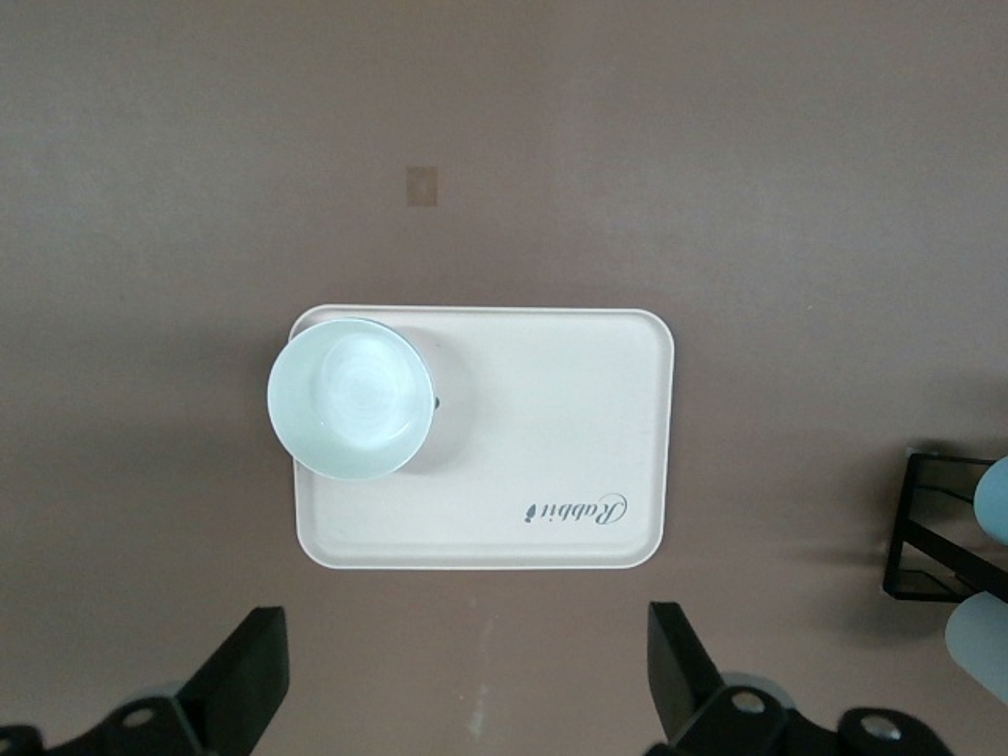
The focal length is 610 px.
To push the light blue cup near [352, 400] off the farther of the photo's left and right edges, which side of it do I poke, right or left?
left
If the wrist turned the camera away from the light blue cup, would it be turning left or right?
right
